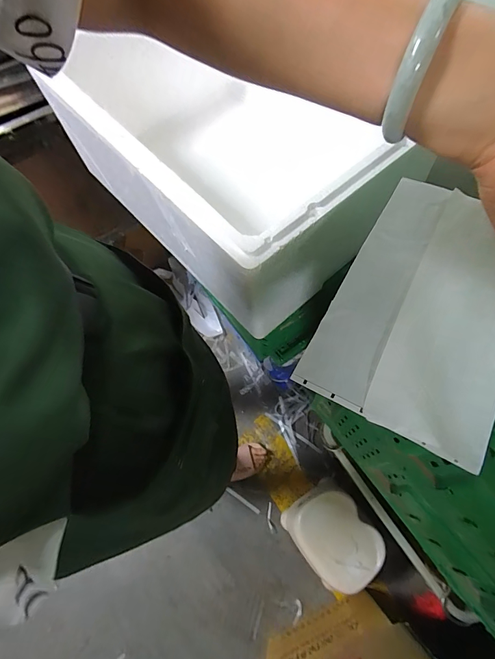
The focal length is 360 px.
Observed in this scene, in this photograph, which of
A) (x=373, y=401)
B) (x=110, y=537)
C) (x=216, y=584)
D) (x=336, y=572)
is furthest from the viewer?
(x=216, y=584)

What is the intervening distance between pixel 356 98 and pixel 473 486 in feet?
1.256

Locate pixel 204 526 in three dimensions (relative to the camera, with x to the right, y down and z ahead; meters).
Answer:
(-0.138, 0.659, 1.201)

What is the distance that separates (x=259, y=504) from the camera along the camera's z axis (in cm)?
120.8

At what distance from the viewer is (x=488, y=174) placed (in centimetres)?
18.9

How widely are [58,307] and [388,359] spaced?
0.857ft

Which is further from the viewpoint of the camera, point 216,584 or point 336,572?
point 216,584

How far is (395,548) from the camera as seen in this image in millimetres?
1121

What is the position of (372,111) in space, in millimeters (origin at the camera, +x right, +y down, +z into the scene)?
(71, -123, 206)

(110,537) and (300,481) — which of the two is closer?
(110,537)

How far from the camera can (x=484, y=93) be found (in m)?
0.168

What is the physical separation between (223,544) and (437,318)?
113.1 centimetres

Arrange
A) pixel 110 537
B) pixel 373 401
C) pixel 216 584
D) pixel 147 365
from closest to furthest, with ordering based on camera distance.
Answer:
pixel 373 401 → pixel 147 365 → pixel 110 537 → pixel 216 584

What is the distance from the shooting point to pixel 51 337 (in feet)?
0.752

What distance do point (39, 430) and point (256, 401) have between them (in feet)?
3.812

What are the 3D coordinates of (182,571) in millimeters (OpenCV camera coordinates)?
(-208, 787, 1169)

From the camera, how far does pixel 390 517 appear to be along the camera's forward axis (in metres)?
0.888

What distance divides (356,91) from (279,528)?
1.249m

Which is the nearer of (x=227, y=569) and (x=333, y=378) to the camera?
(x=333, y=378)

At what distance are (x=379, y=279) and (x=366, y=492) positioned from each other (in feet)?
2.547

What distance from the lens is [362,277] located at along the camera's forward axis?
36.3 centimetres

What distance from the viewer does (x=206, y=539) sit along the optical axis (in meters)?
1.185

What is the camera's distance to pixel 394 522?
882mm
